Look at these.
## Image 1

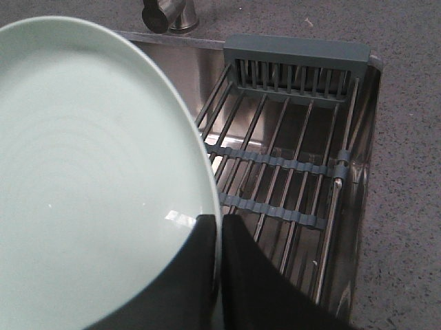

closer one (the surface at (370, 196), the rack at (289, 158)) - the surface at (370, 196)
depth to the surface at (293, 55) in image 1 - 45.7 cm
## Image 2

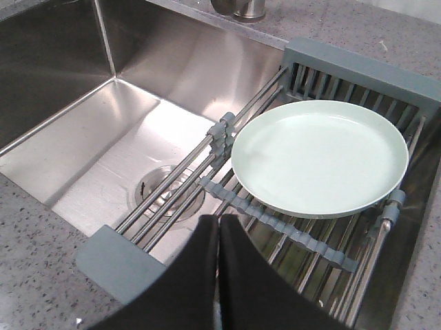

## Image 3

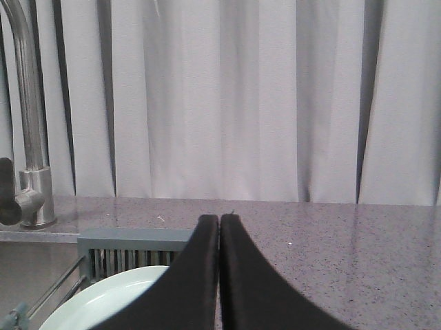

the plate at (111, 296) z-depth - 45.6 cm
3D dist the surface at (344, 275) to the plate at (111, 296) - 30.1 cm
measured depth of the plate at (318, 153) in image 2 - 40.0 cm
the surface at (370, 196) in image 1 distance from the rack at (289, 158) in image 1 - 14.9 cm
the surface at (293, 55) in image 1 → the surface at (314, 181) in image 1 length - 17.3 cm
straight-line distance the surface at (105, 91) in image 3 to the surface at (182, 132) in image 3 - 16.9 cm
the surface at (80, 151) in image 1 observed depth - 16.3 cm
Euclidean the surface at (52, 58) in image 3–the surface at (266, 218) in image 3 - 49.1 cm
